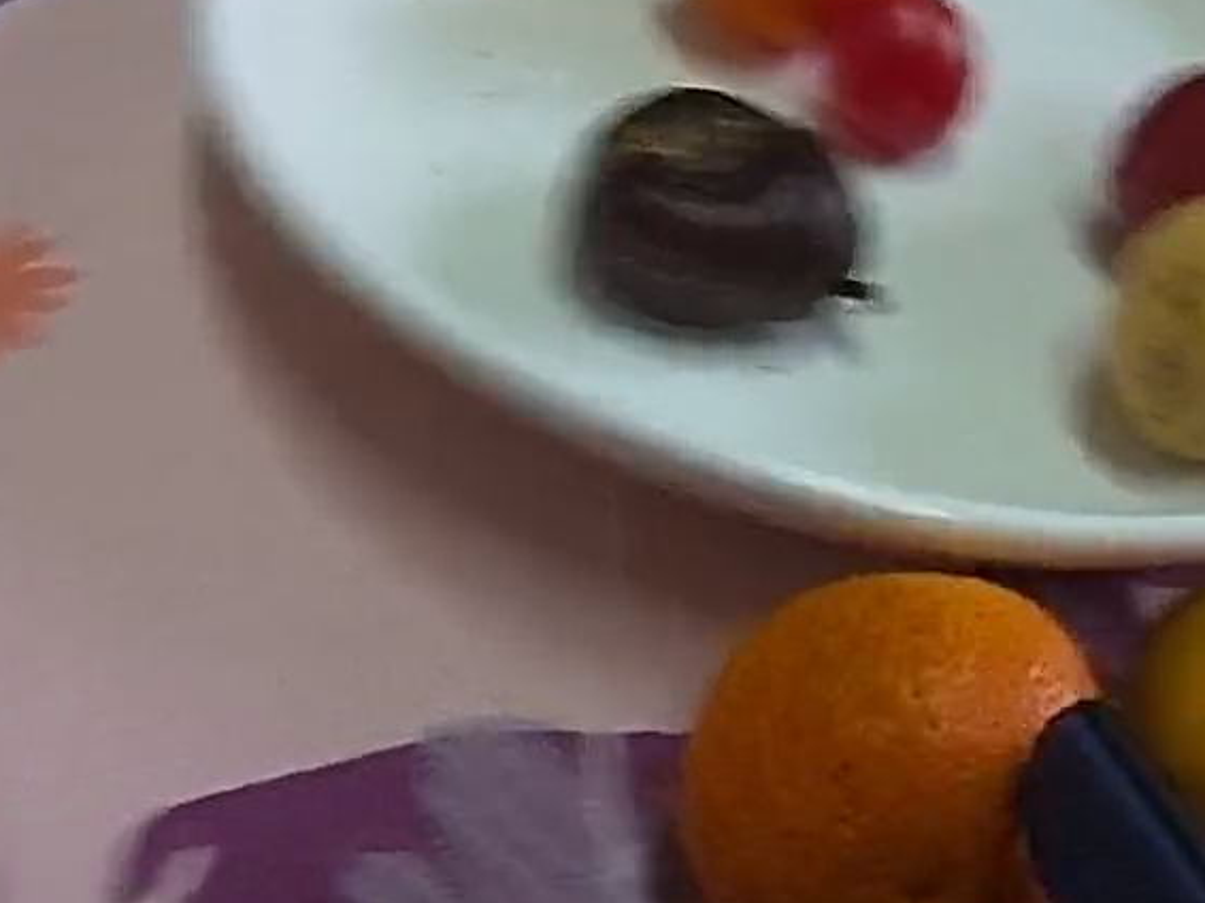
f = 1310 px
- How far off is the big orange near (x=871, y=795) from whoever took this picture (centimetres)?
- 11 cm.
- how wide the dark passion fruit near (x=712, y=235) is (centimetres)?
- 4 cm.
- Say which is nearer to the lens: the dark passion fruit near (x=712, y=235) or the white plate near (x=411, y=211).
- The dark passion fruit.
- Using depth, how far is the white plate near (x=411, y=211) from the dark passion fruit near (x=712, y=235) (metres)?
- 0.05 m.
